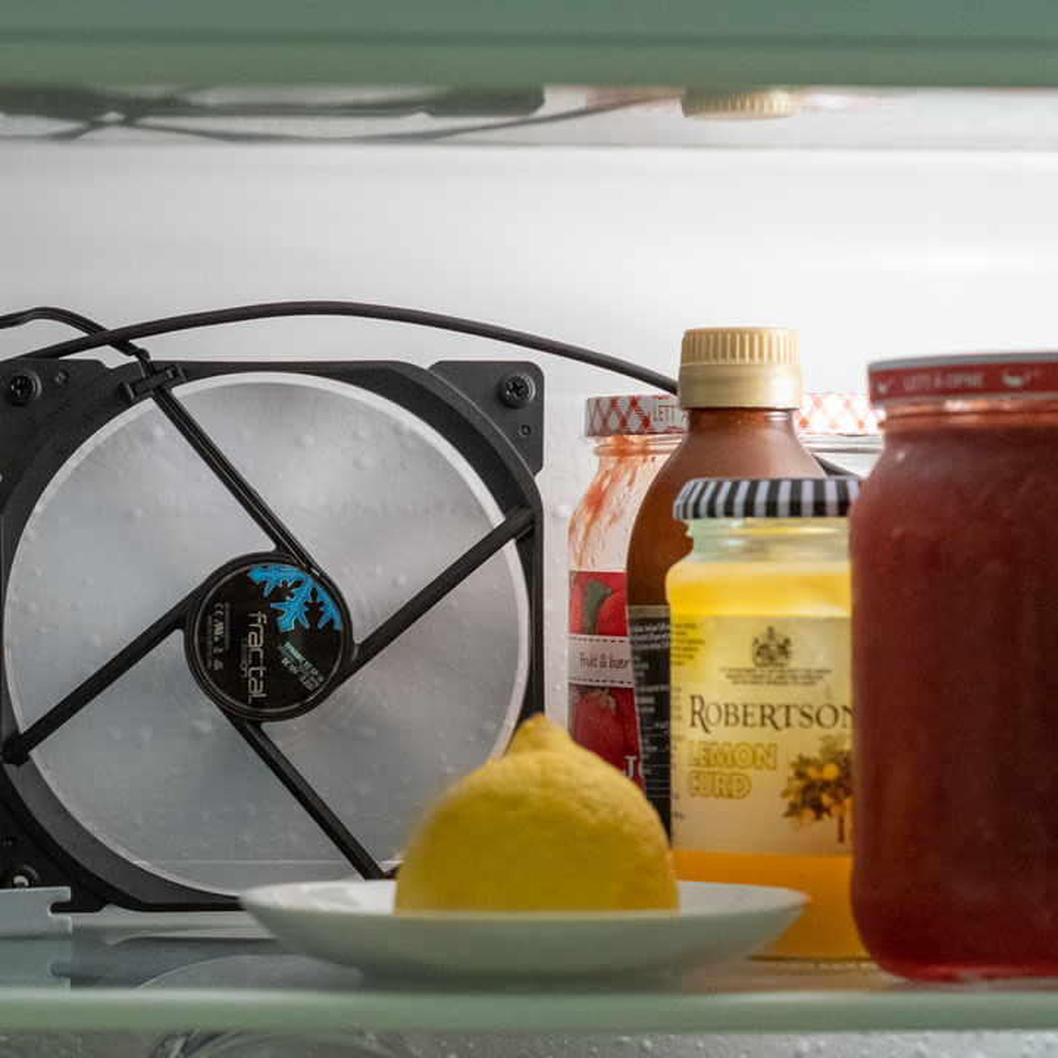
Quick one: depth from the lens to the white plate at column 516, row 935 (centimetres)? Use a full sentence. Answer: The distance between the lens and the white plate at column 516, row 935 is 52.4 cm.
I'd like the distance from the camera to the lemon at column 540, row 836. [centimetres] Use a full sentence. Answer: The camera is separated from the lemon at column 540, row 836 by 54.9 cm.
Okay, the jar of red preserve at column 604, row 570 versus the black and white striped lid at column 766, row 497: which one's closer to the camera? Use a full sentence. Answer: Of the jar of red preserve at column 604, row 570 and the black and white striped lid at column 766, row 497, the camera is closer to the black and white striped lid.
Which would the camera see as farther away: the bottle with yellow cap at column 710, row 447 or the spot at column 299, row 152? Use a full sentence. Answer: From the camera's viewpoint, the farther of the bottle with yellow cap at column 710, row 447 and the spot at column 299, row 152 is the spot at column 299, row 152.
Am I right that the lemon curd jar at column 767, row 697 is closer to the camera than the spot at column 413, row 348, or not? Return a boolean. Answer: True
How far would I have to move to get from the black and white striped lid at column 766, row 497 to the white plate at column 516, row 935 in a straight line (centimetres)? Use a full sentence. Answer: The estimated distance from the white plate at column 516, row 935 to the black and white striped lid at column 766, row 497 is 12.5 cm.
